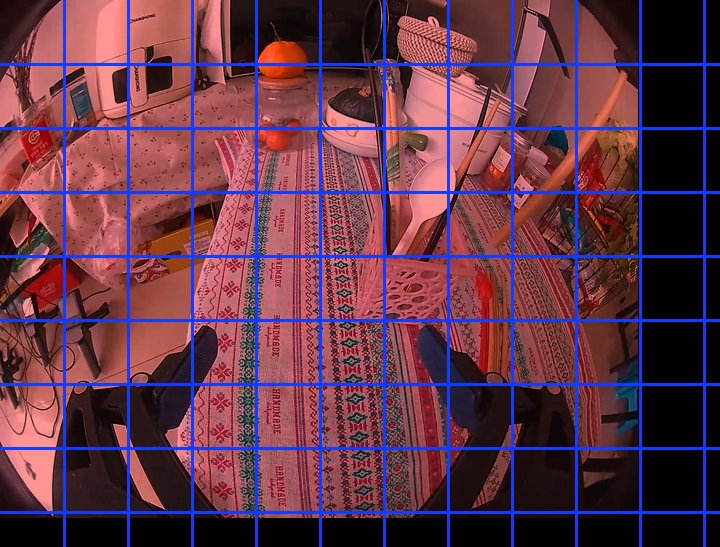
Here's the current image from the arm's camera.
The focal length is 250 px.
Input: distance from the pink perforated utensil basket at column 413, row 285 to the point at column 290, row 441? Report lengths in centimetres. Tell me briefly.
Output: Estimated: 16.2cm.
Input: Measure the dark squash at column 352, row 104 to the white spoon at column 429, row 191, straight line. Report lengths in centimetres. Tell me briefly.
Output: I get 26.0cm.
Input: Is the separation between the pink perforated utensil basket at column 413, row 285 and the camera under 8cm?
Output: No.
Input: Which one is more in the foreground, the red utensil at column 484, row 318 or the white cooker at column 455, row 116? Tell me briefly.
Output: Pretty sure it's the red utensil.
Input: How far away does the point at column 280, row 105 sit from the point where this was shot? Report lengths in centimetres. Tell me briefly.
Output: Roughly 34.1cm.
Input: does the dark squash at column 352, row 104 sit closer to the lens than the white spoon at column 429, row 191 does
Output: No.
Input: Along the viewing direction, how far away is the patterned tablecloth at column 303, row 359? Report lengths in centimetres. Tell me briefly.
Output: The camera is 20.6cm from the patterned tablecloth at column 303, row 359.
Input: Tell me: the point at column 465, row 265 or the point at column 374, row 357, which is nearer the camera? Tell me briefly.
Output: Pretty sure it's the point at column 465, row 265.
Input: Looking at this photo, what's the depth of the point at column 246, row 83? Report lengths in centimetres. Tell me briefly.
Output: Its depth is about 41.5cm.
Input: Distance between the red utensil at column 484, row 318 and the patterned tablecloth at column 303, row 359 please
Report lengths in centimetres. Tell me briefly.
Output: That's roughly 21.3cm.
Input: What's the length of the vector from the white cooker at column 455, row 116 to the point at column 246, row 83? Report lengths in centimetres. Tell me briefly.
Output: About 42.4cm.
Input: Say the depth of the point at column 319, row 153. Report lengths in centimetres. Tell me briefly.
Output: That's 39.9cm.
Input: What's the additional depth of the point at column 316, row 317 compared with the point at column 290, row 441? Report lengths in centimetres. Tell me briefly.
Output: 7.2cm behind.
